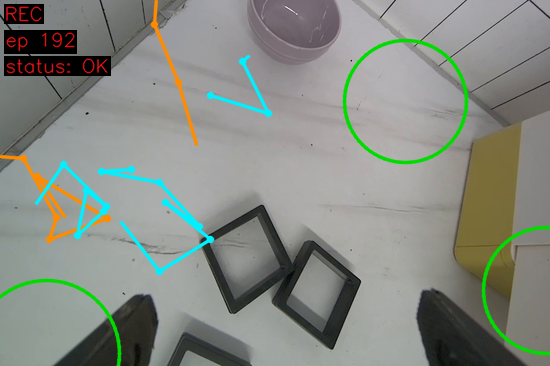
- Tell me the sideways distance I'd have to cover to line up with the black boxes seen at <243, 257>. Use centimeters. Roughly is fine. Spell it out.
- Left by three centimetres.
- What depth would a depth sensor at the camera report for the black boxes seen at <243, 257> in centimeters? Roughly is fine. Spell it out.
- Twenty-eight centimetres.
